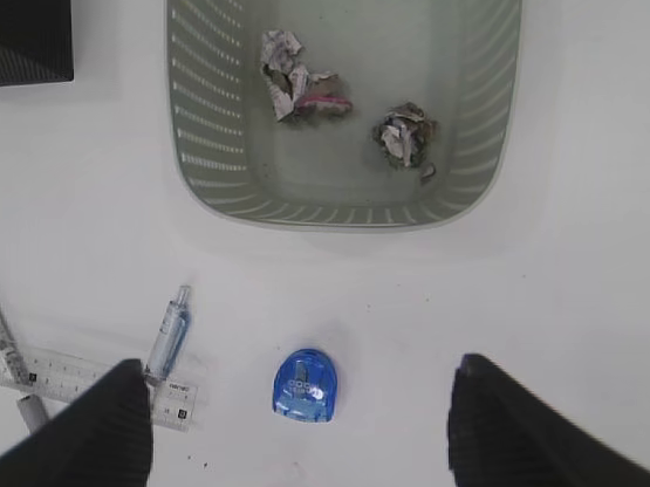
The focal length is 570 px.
the blue sharpener at column 306, row 386 lateral offset from jaws (inches) = right 0.3
Cam-frame TCP up/down to face the blue sharpener at column 306, row 386 = down
the blue sharpener at column 306, row 386 ahead of fingertips along the approach axis (inches) = 6.7
